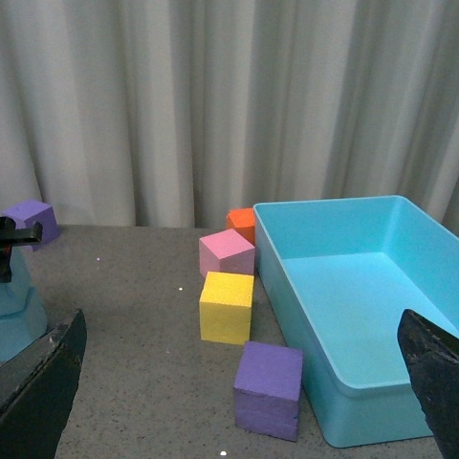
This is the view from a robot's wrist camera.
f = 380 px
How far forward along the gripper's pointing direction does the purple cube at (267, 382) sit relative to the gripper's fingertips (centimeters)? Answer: 14.8cm
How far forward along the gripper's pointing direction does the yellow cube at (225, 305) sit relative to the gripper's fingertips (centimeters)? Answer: 24.7cm
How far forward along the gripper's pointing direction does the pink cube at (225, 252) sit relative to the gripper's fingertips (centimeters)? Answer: 35.2cm
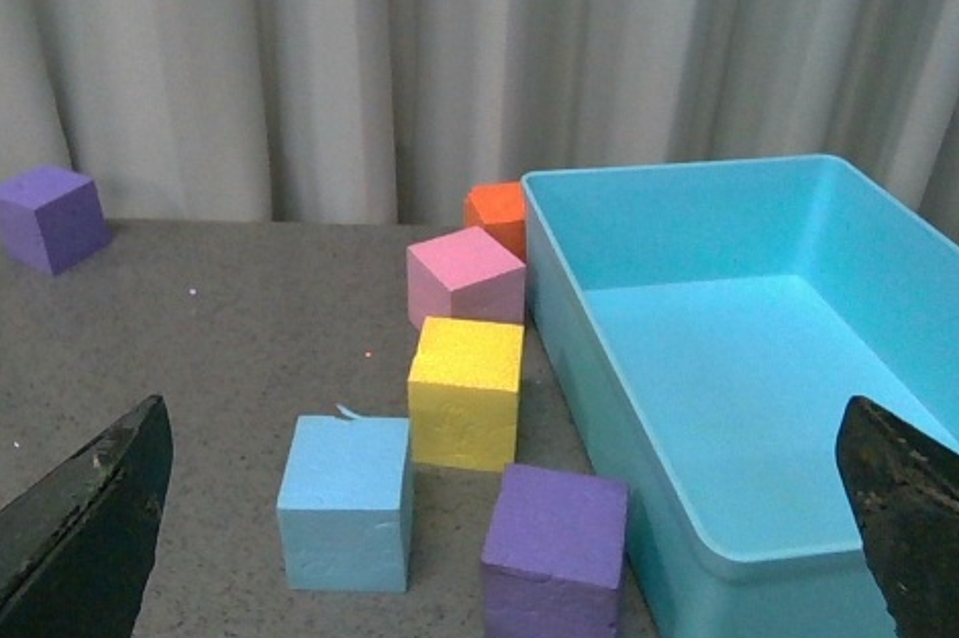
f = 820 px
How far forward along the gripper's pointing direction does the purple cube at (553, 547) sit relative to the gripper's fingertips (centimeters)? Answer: 15.3cm
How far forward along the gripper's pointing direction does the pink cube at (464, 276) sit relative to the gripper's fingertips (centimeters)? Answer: 35.7cm
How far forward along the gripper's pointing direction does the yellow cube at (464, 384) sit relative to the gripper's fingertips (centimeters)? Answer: 25.2cm
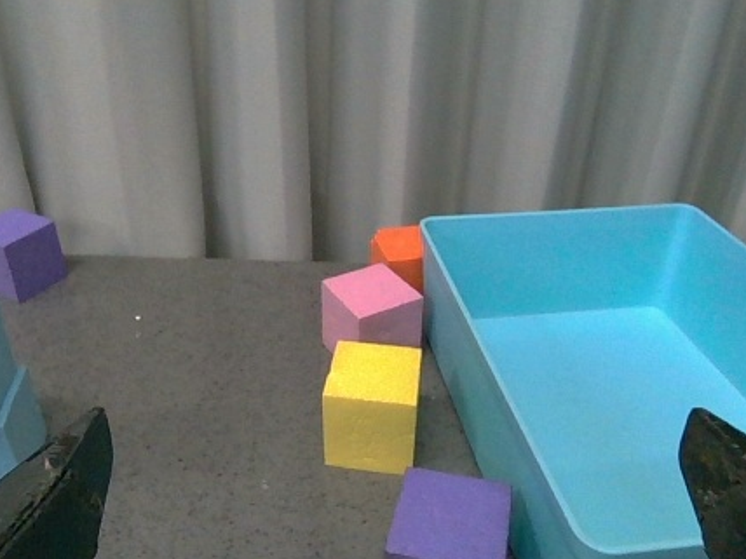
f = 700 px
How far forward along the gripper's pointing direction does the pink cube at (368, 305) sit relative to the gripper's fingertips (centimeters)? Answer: 35.5cm
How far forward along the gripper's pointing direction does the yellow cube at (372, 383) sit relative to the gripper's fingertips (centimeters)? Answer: 26.2cm
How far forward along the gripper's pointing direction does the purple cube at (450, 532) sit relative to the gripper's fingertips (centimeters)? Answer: 15.5cm
